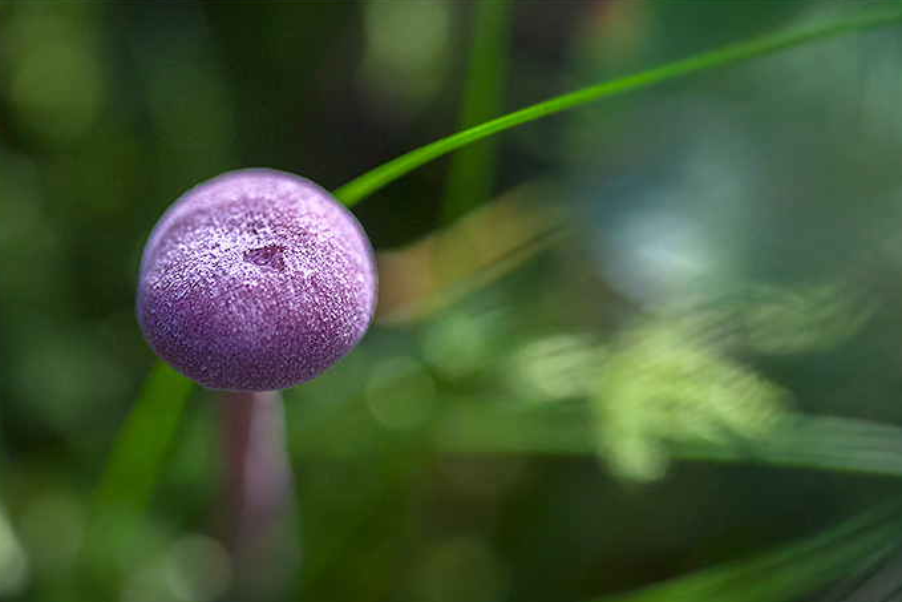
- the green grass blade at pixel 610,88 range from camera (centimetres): 7.2
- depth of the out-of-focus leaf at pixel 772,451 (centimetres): 8.7
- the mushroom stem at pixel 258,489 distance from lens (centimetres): 9.1
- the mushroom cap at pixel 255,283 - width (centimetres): 1.4
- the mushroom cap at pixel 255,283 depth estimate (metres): 0.065
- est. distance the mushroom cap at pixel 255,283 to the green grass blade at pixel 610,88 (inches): 1.0
